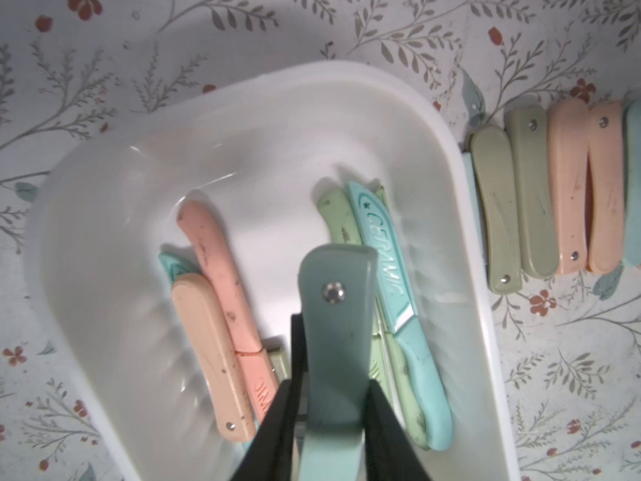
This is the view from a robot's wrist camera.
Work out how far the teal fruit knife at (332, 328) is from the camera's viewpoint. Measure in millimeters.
The camera is 77 millimeters from the teal fruit knife at (332, 328).
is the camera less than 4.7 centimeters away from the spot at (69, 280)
No.
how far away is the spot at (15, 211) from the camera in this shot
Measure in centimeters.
That's 15.4 centimeters.
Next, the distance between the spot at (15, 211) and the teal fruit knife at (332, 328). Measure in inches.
Estimated: 7.6 inches.
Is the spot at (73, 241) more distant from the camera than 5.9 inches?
No.
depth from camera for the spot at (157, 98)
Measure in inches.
It's about 5.8 inches away.
